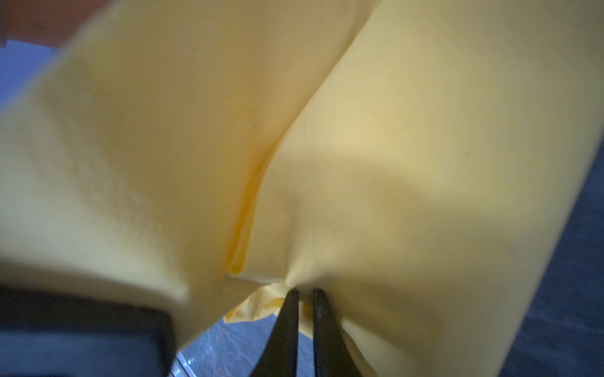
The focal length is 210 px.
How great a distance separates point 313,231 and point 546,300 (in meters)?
0.071

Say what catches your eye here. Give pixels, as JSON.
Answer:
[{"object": "napkin", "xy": [376, 130]}]

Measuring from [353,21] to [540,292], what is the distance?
9.0 cm

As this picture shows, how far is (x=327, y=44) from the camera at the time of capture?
6.8 centimetres

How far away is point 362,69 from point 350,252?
6.2 centimetres

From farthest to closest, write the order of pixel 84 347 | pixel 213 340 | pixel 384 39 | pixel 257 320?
pixel 213 340
pixel 257 320
pixel 384 39
pixel 84 347

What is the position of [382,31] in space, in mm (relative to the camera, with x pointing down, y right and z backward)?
(-42, 23, -64)

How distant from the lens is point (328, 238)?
8.9 cm

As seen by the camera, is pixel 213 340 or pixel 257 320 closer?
pixel 257 320

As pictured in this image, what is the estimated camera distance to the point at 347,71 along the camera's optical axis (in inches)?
2.73

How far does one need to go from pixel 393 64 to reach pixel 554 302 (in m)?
0.076

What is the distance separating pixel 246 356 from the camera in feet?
0.452

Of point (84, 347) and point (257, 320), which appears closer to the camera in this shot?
point (84, 347)

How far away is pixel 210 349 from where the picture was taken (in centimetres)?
16.3

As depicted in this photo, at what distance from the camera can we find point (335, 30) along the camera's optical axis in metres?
0.067

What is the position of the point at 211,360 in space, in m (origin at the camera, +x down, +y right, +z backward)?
(0.131, -0.073, -0.165)

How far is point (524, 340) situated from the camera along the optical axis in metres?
0.061

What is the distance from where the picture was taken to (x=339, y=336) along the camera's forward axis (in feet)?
0.220
